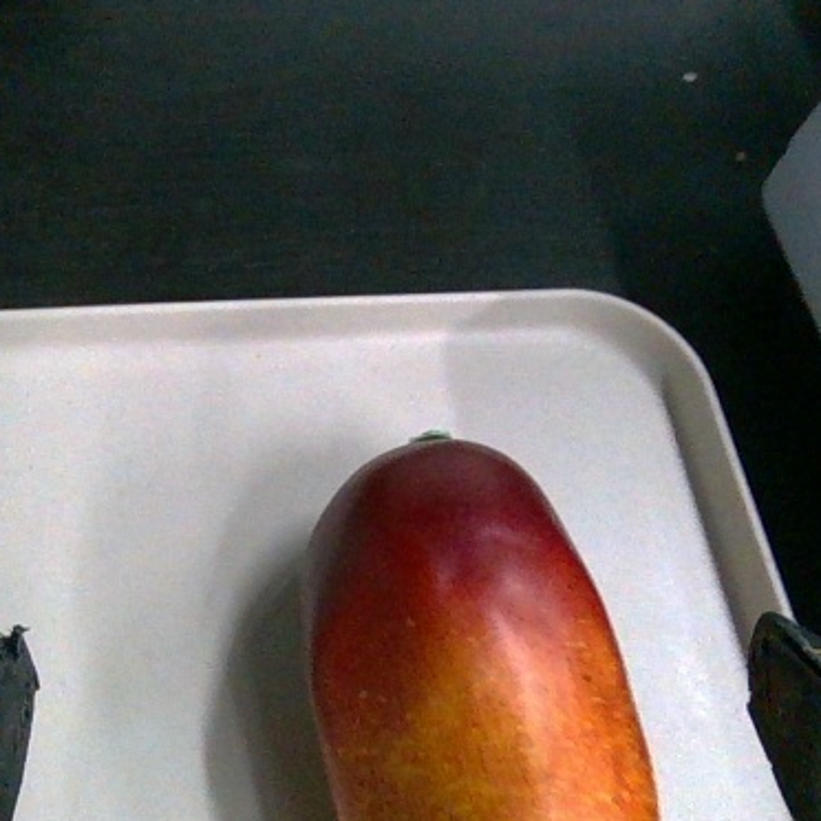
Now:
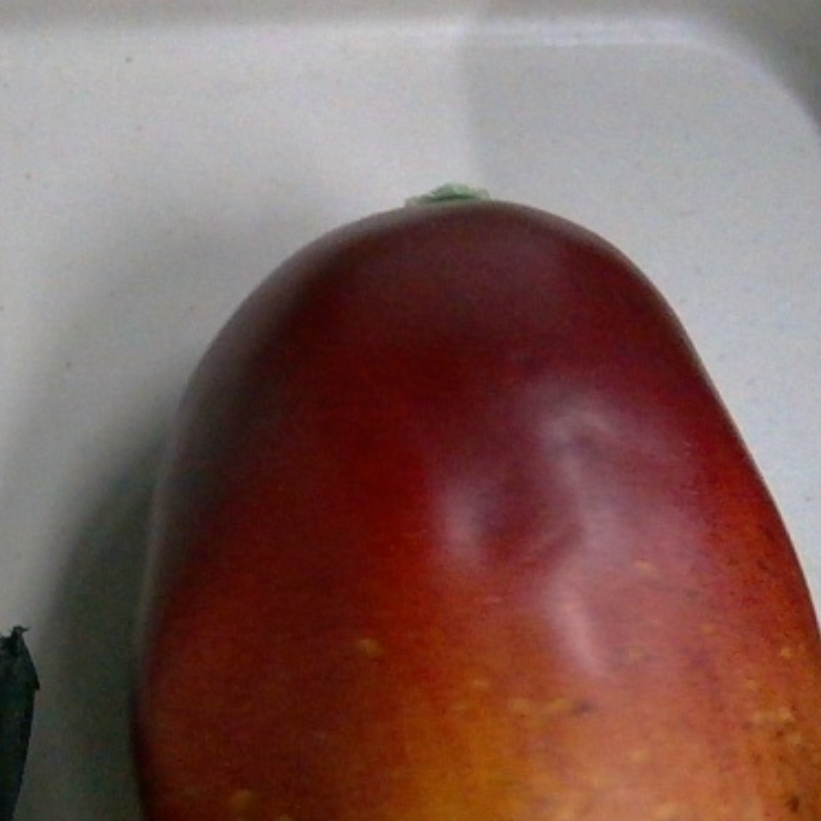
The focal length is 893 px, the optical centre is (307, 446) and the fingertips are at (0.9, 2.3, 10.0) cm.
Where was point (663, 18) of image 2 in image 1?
[558, 329]
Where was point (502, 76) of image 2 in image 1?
[466, 361]
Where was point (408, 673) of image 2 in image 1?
[426, 631]
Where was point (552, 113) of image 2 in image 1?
[496, 382]
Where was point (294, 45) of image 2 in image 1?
[348, 349]
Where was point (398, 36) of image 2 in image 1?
[406, 343]
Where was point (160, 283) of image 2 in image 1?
[279, 477]
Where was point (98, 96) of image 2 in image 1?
[243, 378]
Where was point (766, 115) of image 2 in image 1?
[620, 380]
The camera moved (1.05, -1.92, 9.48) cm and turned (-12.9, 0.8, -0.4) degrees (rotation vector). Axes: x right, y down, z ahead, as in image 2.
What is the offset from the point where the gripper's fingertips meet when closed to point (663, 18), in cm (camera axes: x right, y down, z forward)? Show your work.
Match in image 1: (558, 329)
Lens distortion: small
Without the rotation = (558, 329) rotated by (12.9, -0.8, 0.4) degrees = (560, 117)
Shift in x = 560 - 663 = -103 px
Pixels from centre = 560 - 307 = 253 px
Depth = (focal length * move right - pixels from centre * move ahead) / shift = (893 * 1.05 - 253 * 9.48) / (-103) = (937.65 - 2398.44) / (-103) = -1460.79 / (-103) = 14.2 cm
Right of the camera = (x - centre x) * depth / focal length = (663 - 307) * 14.2 / 893 = 5.7 cm
Down from the camera = (y - centre y) * depth / focal length = (18 - 446) * 14.2 / 893 = -6.8 cm
From the fingertips = (right, down, depth) - fingertips = (5.7, -6.8, 14.2) - (0.9, 2.3, 10.0) = (4.8, -9.1, 4.2) cm
Is that point where the fingertips would close? no
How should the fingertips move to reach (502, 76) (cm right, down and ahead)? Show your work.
Match in image 1: (466, 361)
Lens distortion: small
Without the rotation = (466, 361) rotated by (12.9, -0.8, 0.4) degrees = (462, 152)
Shift in y = 152 - 76 = 76 px
Pixels from centre = 152 - 446 = -294 px
Depth = (focal length * move down - pixels from centre * move ahead) / shift = (893 * (-1.92) - (-294) * 9.48) / 76 = (-1714.56 - (-2787.12)) / 76 = 1072.56 / 76 = 14.1 cm
Right of the camera = (x - centre x) * depth / focal length = (502 - 307) * 14.1 / 893 = 3.1 cm
Down from the camera = (y - centre y) * depth / focal length = (76 - 446) * 14.1 / 893 = -5.8 cm
From the fingertips = (right, down, depth) - fingertips = (3.1, -5.8, 14.1) - (0.9, 2.3, 10.0) = (2.2, -8.1, 4.1) cm
Is that point where the fingertips would close? no
